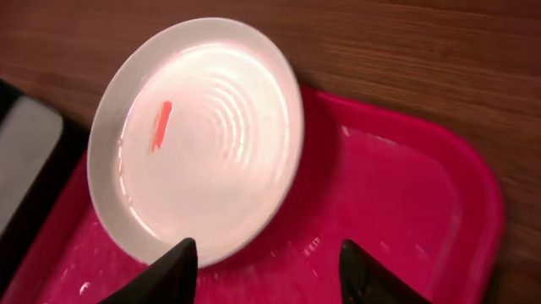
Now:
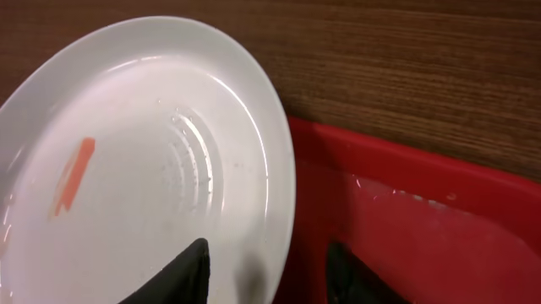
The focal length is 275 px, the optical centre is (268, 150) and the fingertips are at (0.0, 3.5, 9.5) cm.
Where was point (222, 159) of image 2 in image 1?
[258, 114]
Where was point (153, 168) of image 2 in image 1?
[213, 121]
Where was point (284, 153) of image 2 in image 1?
[297, 111]
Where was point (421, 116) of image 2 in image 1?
[390, 85]
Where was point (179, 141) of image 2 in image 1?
[230, 103]
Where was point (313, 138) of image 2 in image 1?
[317, 101]
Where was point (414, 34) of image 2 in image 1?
[394, 23]
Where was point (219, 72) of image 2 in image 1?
[256, 56]
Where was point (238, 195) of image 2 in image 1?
[269, 138]
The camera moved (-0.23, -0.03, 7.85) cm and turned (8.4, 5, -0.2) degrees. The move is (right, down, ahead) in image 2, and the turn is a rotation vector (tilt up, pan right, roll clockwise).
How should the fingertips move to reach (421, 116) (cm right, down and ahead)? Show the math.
Match in image 1: (390, 85)
Lens distortion: small
Without the rotation = (390, 85) rotated by (-8.4, -5, 0.2) degrees = (360, 128)
Shift in x = 360 − 421 = -61 px
Pixels from centre = 360 − 268 = 92 px
Depth = (focal length × move right − pixels from centre × move ahead) ÷ shift = (275 × (-0.23) − 92 × 7.85) ÷ (-61) = (-63.25 − 722.2) ÷ (-61) = -785.45 ÷ (-61) = 12.9 cm
Right of the camera = (x − centre x) × depth ÷ focal length = (421 − 268) × 12.9 ÷ 275 = 7.2 cm
Down from the camera = (y − centre y) × depth ÷ focal length = (116 − 150) × 12.9 ÷ 275 = -1.6 cm
From the fingertips = (right, down, depth) − fingertips = (7.2, -1.6, 12.9) − (0.0, 3.5, 9.5) = (7.2, -5.1, 3.4) cm
Between the fingers? no
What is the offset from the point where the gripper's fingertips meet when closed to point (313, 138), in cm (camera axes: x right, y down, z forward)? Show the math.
Match in image 1: (317, 101)
Lens distortion: small
Without the rotation = (317, 101) rotated by (-8.4, -5, 0.2) degrees = (292, 142)
Shift in x = 292 − 313 = -21 px
Pixels from centre = 292 − 268 = 24 px
Depth = (focal length × move right − pixels from centre × move ahead) ÷ shift = (275 × (-0.23) − 24 × 7.85) ÷ (-21) = (-63.25 − 188.4) ÷ (-21) = -251.65 ÷ (-21) = 12.0 cm
Right of the camera = (x − centre x) × depth ÷ focal length = (313 − 268) × 12.0 ÷ 275 = 2.0 cm
Down from the camera = (y − centre y) × depth ÷ focal length = (138 − 150) × 12.0 ÷ 275 = -0.5 cm
From the fingertips = (right, down, depth) − fingertips = (2.0, -0.5, 12.0) − (0.0, 3.5, 9.5) = (2.0, -4.0, 2.5) cm
Between the fingers? no
